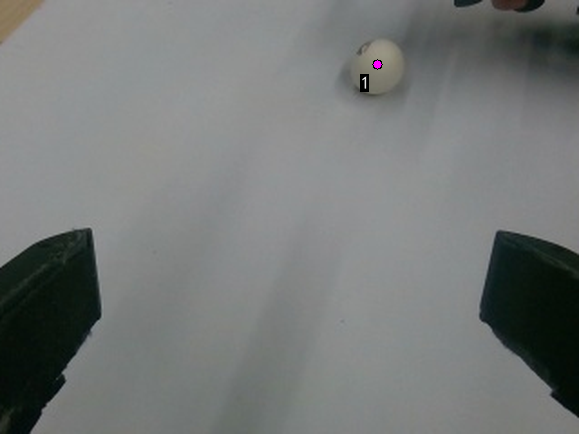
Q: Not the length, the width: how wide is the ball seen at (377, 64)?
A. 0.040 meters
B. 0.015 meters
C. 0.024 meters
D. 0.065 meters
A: A. 0.040 meters
